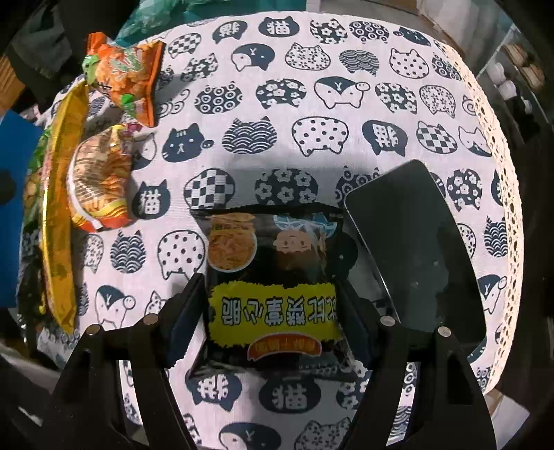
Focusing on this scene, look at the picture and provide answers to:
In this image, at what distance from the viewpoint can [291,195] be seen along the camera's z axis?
13.8 cm

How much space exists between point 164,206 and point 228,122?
8.1 centimetres

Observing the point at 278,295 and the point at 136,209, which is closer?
the point at 278,295

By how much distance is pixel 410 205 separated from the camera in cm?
11.7

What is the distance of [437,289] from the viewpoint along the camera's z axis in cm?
10.2

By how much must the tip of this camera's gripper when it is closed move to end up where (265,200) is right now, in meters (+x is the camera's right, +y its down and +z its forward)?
(-0.003, -0.052, 0.011)

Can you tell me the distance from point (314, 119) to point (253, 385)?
188 mm

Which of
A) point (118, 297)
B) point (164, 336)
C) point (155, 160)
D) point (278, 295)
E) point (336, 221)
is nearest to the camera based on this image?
point (164, 336)

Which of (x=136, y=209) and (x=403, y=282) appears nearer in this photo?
(x=403, y=282)

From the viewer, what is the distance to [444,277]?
103mm

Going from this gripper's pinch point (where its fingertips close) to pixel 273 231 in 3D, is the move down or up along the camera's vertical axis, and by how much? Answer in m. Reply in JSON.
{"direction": "up", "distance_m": 0.033}

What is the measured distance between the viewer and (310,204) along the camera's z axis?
130mm

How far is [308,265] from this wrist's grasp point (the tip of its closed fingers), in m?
0.042

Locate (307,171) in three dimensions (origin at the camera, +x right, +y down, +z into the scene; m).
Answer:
(0.026, -0.035, 0.139)

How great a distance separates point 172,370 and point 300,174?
0.161m

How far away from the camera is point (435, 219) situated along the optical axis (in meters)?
0.112

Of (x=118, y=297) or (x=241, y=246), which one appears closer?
(x=241, y=246)

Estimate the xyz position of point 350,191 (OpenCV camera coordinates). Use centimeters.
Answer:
(5.1, -2.0, 12.5)

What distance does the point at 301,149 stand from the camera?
0.142 metres

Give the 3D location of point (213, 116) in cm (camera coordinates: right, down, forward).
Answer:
(-4.5, -8.7, 15.4)

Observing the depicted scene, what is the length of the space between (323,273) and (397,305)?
59 millimetres

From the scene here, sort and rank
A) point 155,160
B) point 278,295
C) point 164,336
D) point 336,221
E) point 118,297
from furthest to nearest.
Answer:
1. point 155,160
2. point 118,297
3. point 336,221
4. point 278,295
5. point 164,336

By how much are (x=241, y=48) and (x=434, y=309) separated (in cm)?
26.4

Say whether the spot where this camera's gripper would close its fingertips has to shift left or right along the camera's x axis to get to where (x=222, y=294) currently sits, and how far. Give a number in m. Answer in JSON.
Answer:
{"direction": "left", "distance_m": 0.022}

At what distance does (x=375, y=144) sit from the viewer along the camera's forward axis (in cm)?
13.5

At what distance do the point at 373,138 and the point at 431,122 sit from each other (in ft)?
0.218

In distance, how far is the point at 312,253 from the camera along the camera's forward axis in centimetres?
9.7
